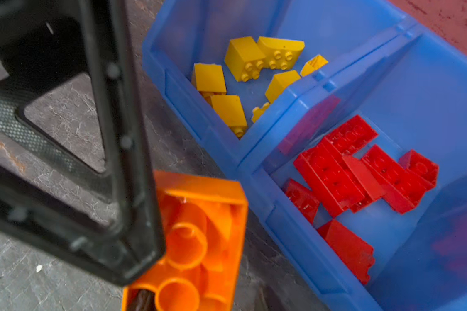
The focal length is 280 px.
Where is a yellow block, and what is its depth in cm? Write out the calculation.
Position in the image: (244, 58)
Opposite edges: (232, 40), (257, 77)
Apparent size = √((257 - 232)² + (77 - 40)²) = 45 px
Actual size ≈ 5.4 cm
Distance from the camera = focal length × actual size / apparent size = 280 × 5.4 / 45 = 33.6 cm
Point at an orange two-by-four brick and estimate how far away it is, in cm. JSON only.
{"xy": [192, 281], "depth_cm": 8.6}
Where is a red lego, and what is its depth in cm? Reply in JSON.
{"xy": [300, 195], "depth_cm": 26.6}
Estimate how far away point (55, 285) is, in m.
0.211
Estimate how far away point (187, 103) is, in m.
0.266
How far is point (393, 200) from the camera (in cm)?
28.4
